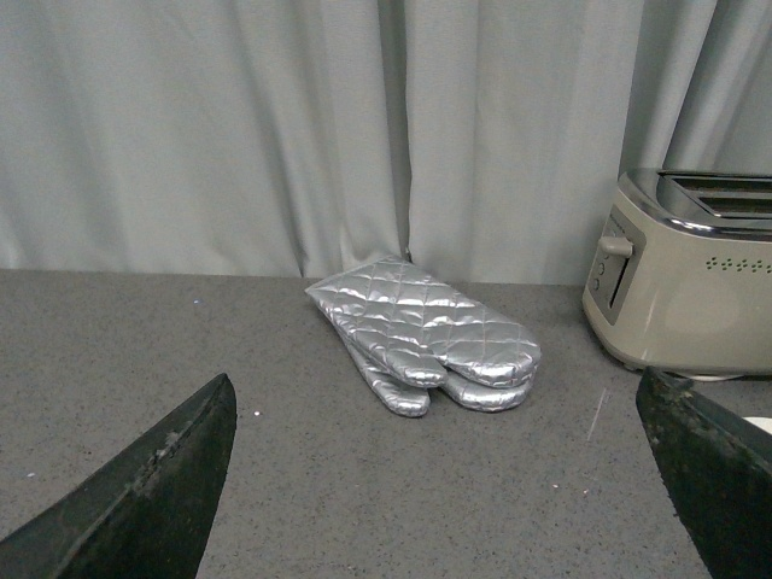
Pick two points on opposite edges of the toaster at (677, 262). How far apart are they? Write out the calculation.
Physical span ≈ 22.5 cm
Edge pixels: (677, 171), (677, 372)
Span in the image = 372 - 171 = 201 px
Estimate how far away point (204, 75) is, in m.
0.54
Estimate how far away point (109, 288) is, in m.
0.65
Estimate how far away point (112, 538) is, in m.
0.06
